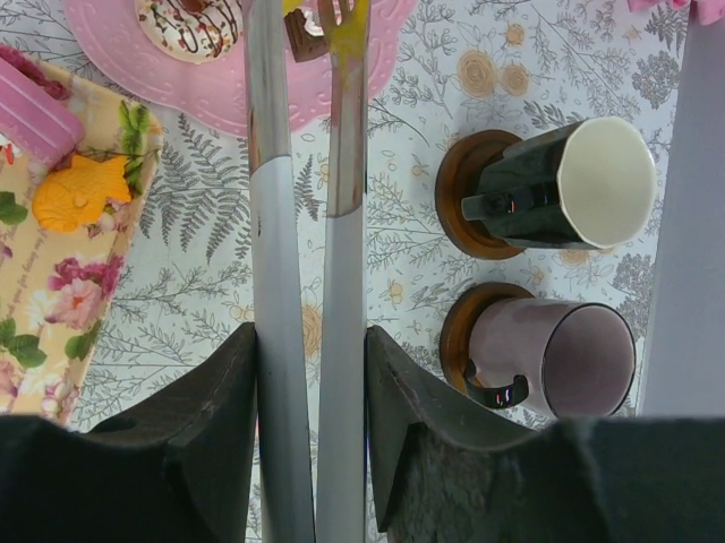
On the horizontal interval spanning the centers of the drizzled doughnut at x=192, y=27 and the black mug at x=565, y=195, which end, right or left, is the black mug at x=565, y=195 at?
Answer:
right
Reading the photo right to left like a line of Arabic text, do you come to the brown coaster at x=475, y=152 before or after the photo's centre?
Answer:
before
With a horizontal ruler's zero at the left edge of the photo, which has the smaller reading, the drizzled doughnut at x=192, y=27 or the black mug at x=565, y=195?
Answer:
the drizzled doughnut
After flipping this image so top swaps with bottom, is the brown coaster at x=475, y=152 on the right or left?
Answer:
right
